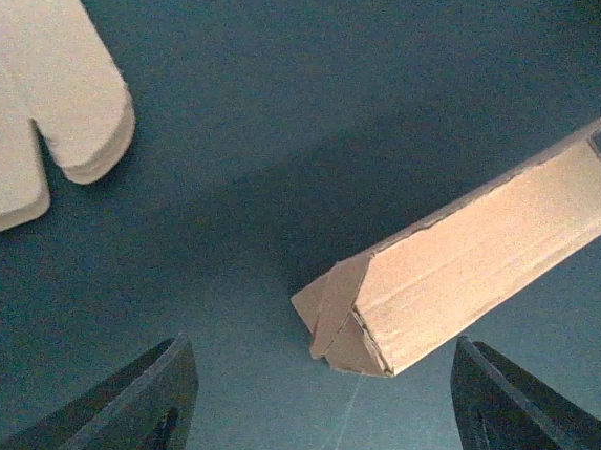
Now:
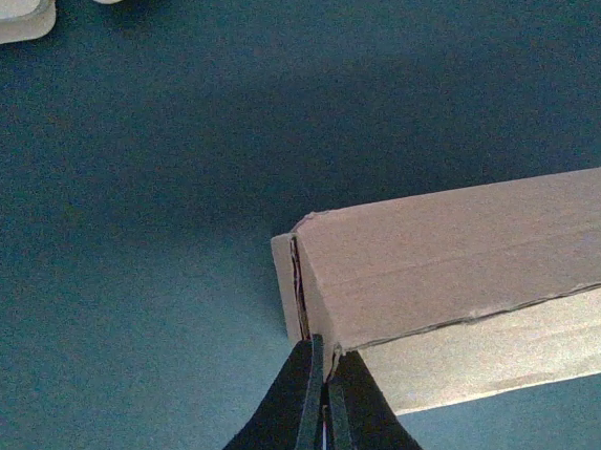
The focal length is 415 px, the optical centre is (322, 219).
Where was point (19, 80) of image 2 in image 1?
[24, 249]
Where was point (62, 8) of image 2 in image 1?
[52, 193]
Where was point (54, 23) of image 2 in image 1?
[48, 204]
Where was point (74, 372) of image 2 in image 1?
out of view
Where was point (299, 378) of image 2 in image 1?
on the gripper
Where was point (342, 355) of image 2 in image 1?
on the gripper
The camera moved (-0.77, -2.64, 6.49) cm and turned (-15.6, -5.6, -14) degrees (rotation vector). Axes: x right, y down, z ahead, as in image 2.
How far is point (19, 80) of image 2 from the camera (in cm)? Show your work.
In image 1: (24, 249)
Lens distortion: small
Corrected for the turn = (24, 249) rotated by (15.6, 5.6, 14) degrees = (86, 70)
Parallax in x = 86 − 19 = 67 px
Pixels from centre = 86 − 322 = -236 px
Depth = (focal length × move right − pixels from centre × move ahead) / parallax = (415 × (-0.77) − (-236) × 6.49) / 67 = (-319.55 − (-1531.64)) / 67 = 1212.09 / 67 = 18.1 cm
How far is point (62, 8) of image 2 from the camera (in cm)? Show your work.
In image 1: (52, 193)
Lens distortion: small
Corrected for the turn = (52, 193) rotated by (15.6, 5.6, 14) degrees = (117, 18)
Parallax in x = 117 − 62 = 55 px
Pixels from centre = 117 − 322 = -205 px
Depth = (focal length × move right − pixels from centre × move ahead) / parallax = (415 × (-0.77) − (-205) × 6.49) / 55 = (-319.55 − (-1330.45)) / 55 = 1010.9 / 55 = 18.4 cm
